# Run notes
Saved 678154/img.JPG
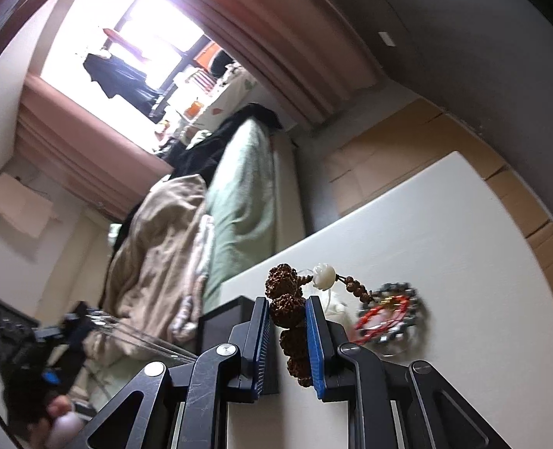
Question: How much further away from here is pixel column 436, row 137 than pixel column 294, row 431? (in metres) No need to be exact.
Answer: 0.60

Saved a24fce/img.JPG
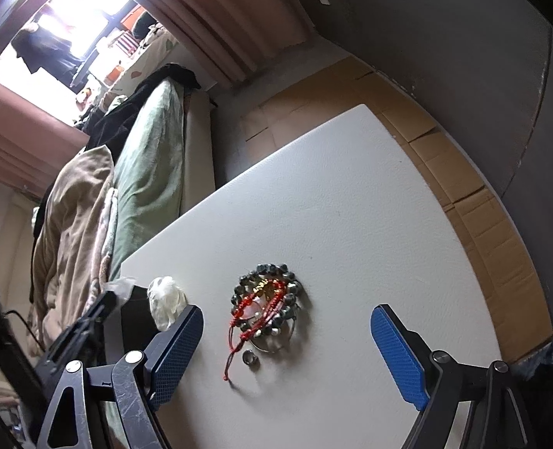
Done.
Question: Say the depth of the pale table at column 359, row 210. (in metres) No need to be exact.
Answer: 0.17

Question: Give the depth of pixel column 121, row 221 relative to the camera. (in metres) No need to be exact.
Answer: 0.45

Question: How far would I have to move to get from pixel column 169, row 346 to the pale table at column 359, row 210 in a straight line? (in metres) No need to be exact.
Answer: 0.15

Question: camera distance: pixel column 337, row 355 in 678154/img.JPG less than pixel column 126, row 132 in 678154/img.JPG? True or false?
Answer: True.

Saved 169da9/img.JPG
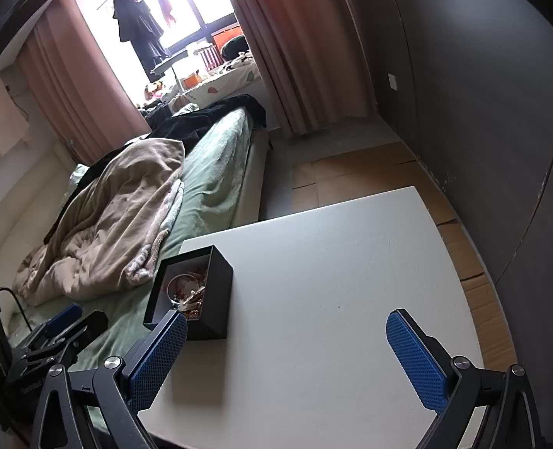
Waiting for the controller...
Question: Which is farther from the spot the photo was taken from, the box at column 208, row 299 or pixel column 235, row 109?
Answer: pixel column 235, row 109

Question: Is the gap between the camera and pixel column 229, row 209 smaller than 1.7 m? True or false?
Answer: True.

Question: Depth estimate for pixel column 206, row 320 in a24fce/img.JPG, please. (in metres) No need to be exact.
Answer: 0.21

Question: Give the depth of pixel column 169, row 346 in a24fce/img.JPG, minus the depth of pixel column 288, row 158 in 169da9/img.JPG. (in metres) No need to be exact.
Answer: -1.40

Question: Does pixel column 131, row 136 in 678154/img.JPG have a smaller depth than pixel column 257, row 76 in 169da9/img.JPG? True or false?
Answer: False.

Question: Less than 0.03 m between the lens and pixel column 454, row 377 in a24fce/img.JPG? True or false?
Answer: False.

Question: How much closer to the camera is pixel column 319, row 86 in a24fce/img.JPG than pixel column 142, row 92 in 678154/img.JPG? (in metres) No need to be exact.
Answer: 0.67

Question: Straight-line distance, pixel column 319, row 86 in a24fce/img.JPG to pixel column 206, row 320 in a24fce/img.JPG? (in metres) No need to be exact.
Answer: 1.08

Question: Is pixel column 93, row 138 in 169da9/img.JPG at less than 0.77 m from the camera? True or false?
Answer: False.

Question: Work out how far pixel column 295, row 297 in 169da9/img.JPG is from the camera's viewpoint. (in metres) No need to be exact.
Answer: 0.28

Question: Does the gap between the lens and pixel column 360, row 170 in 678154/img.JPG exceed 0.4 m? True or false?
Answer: True.

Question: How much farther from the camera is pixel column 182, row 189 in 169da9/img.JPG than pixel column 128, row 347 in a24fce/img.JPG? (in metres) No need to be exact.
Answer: 0.46

